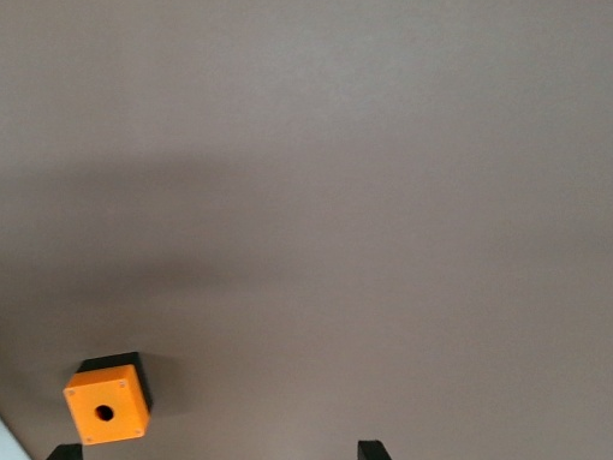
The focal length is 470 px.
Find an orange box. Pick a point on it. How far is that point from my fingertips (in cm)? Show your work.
Where the fingertips would meet: at (221, 448), depth ≈ 16.4 cm
Orange box: at (108, 396), depth ≈ 50.7 cm
Ahead = object depth - fingertip depth = 50.7 - 16.4 = 34.3 cm
Right of the fingertips ≈ -14.5 cm
Down from the fingertips ≈ 6.9 cm
Distance = sqrt(ahead^2 + right^2 + down^2) = sqrt(34.3^2 + (-14.5)^2 + 6.9^2) = 37.9 cm
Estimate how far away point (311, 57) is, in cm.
45.0
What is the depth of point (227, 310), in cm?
54.2
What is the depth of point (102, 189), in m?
0.494
